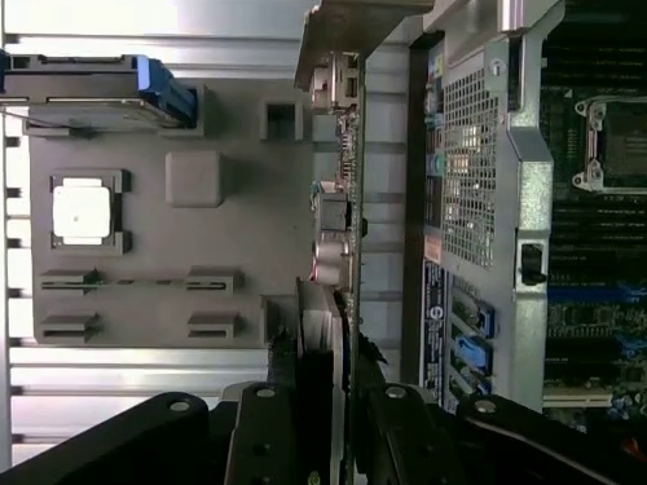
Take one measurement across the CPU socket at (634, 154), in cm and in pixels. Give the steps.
True span ≈ 7.3 cm
Edge pixels: (633, 193), (637, 98)
Span in pixels = √((637 − 633)² + (193 − 98)²) = 95 px
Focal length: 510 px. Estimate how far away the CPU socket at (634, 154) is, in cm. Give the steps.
Distance = focal length × true span / span in pixels = 510 × 7.3 / 95 = 39.2 cm
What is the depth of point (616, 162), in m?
0.390
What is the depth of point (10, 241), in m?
0.404
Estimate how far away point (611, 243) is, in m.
0.393
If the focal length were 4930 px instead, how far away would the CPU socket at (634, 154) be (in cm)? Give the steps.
Distance = focal length × true span / span in pixels = 4930 × 7.3 / 95 = 378.8 cm
